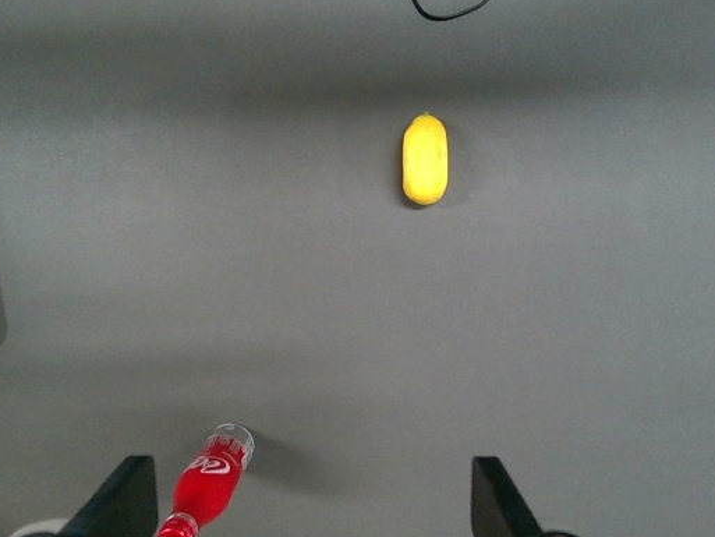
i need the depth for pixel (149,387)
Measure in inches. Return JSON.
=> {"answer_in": 23.4}
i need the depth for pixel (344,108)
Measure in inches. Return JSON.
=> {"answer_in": 21.9}
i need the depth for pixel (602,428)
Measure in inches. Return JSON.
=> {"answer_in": 23.6}
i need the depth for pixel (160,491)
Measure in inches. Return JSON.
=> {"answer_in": 25.5}
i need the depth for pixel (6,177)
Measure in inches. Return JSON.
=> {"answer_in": 22.4}
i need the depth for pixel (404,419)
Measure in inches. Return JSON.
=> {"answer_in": 23.5}
